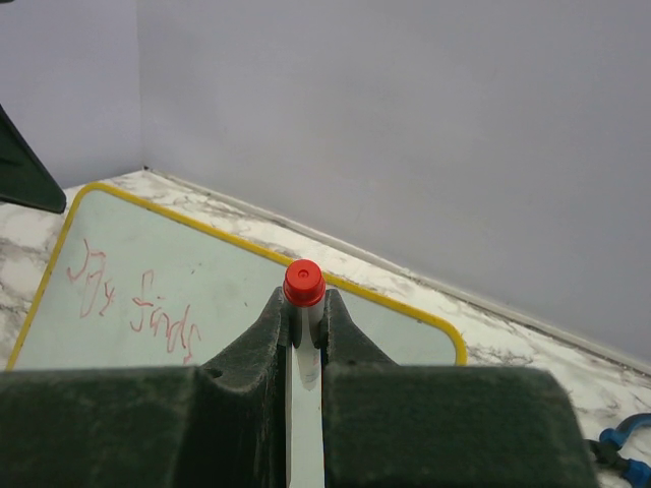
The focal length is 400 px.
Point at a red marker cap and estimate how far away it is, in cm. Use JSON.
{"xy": [303, 287], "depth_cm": 9.9}
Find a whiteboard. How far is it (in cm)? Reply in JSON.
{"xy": [145, 287], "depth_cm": 27.6}
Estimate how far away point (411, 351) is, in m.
0.224
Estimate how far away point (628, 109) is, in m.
0.483
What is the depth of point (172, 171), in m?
0.851
